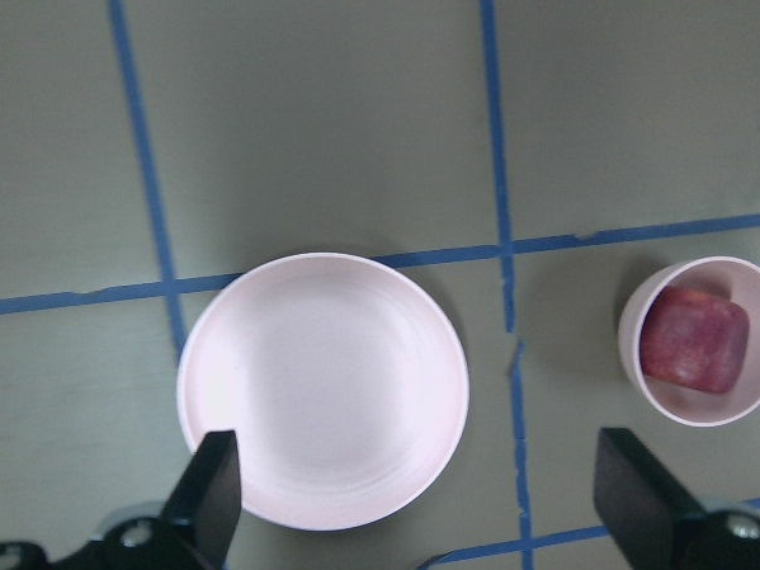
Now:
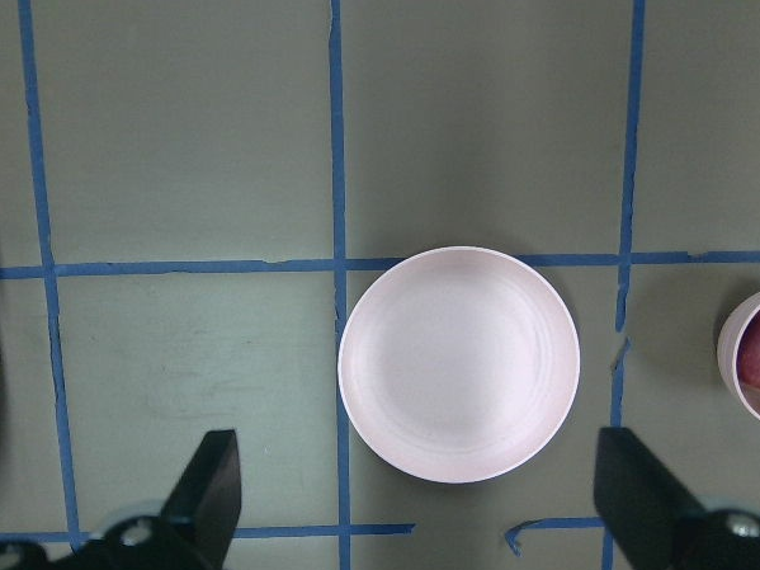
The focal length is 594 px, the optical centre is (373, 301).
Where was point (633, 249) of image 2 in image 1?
[514, 237]
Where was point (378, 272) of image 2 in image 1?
[215, 292]
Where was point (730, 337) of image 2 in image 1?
[629, 325]
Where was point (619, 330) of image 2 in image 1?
[510, 331]
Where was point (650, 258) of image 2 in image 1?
[533, 245]
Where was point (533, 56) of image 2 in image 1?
[372, 22]
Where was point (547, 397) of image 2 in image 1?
[434, 417]
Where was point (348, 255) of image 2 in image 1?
[178, 276]
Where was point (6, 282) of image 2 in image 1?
out of view
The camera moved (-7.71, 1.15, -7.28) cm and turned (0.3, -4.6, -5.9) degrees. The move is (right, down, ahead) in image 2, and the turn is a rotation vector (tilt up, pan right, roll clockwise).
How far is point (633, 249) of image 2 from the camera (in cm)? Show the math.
Match in image 1: (514, 237)
Lens distortion: small
Without the rotation = (514, 237) rotated by (-0.3, 4.6, 5.9) degrees = (571, 256)
Shift in x = 571 - 633 = -62 px
Pixels from centre = 571 - 373 = 198 px
Depth = (focal length * move right - pixels from centre * move ahead) / shift = (594 * (-7.71) - 198 * (-7.28)) / (-62) = (-4579.74 - (-1441.44)) / (-62) = -3138.3 / (-62) = 50.6 cm
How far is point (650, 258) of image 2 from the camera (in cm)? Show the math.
Match in image 1: (533, 245)
Lens distortion: small
Without the rotation = (533, 245) rotated by (-0.3, 4.6, 5.9) degrees = (590, 266)
Shift in x = 590 - 650 = -60 px
Pixels from centre = 590 - 373 = 217 px
Depth = (focal length * move right - pixels from centre * move ahead) / shift = (594 * (-7.71) - 217 * (-7.28)) / (-60) = (-4579.74 - (-1579.76)) / (-60) = -2999.98 / (-60) = 50.0 cm
